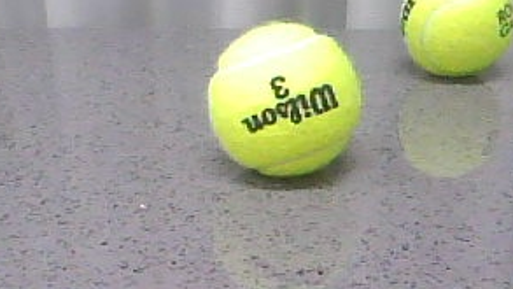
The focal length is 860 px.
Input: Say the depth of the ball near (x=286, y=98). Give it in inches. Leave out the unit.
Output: 14.1
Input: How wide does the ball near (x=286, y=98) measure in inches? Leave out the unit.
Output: 2.7
